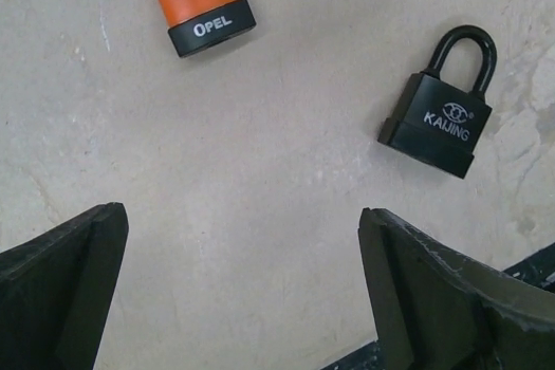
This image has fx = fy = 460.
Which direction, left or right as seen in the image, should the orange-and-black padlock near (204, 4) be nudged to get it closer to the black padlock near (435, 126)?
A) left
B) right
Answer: B
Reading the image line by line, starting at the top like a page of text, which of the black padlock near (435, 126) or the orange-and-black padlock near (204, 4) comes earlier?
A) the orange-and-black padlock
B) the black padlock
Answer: A
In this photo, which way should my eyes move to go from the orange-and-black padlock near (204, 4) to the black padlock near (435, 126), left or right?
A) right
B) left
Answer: A
